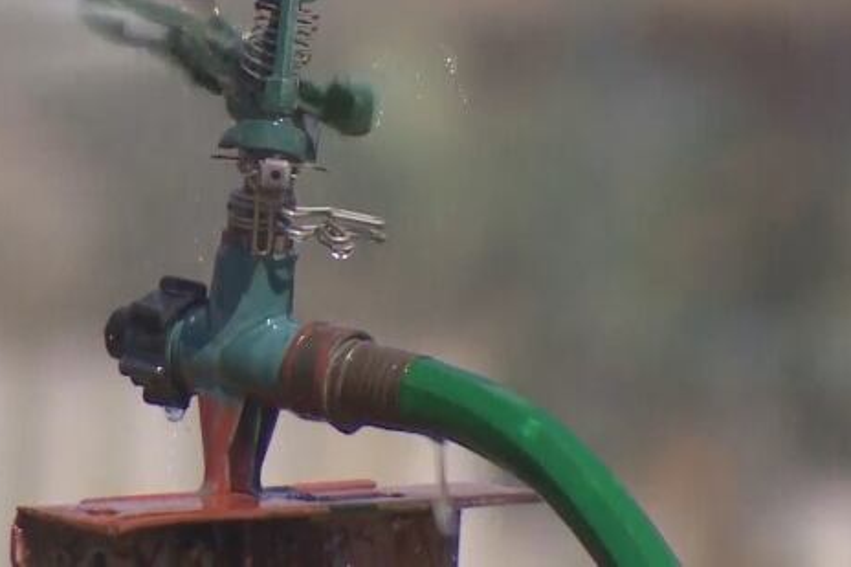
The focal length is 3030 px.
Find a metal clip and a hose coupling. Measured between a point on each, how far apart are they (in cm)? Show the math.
Metal clip: at (332, 228), depth ≈ 84.6 cm
Hose coupling: at (342, 377), depth ≈ 80.7 cm
Gap in the image plane ≈ 3.9 cm
Depth gap = 84.6 − 80.7 = 3.9 cm
Straight-line distance = √(gap in the image plane² + depth gap²) = √(3.9² + 3.9²) = 5.5 cm
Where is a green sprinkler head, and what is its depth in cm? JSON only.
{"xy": [239, 57], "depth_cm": 84.0}
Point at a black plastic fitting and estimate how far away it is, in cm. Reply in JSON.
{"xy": [151, 338], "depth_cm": 85.4}
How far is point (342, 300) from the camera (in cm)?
109.7
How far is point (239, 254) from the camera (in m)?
0.840
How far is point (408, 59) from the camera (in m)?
1.120
